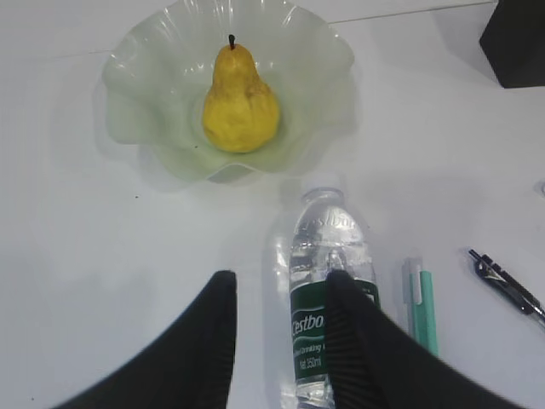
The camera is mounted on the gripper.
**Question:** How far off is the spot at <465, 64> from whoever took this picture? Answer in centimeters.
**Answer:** about 44 centimeters

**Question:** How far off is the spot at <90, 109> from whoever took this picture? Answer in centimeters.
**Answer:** about 42 centimeters

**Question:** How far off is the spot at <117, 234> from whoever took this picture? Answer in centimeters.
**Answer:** about 35 centimeters

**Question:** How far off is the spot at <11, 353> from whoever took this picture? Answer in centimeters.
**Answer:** about 30 centimeters

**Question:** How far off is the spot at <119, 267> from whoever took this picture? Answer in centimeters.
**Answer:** about 33 centimeters

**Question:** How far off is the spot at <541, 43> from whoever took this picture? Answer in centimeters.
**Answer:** about 37 centimeters

